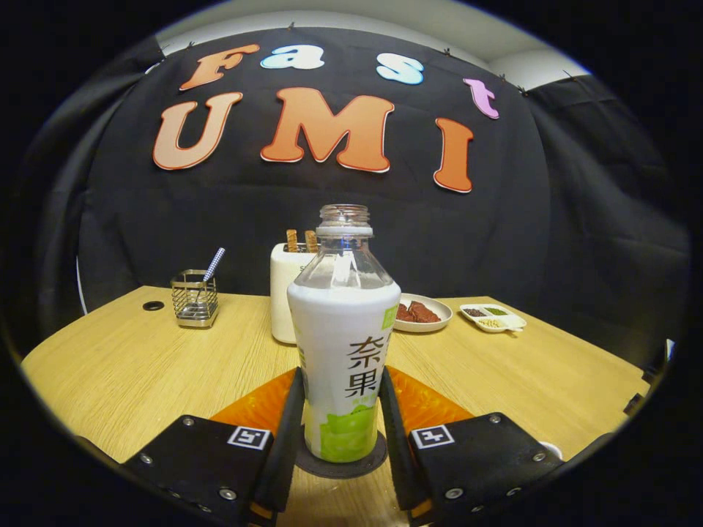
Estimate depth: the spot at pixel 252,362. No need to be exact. Approximately 291 mm
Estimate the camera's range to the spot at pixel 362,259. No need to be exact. Approximately 109 mm
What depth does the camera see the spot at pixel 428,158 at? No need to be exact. Approximately 637 mm
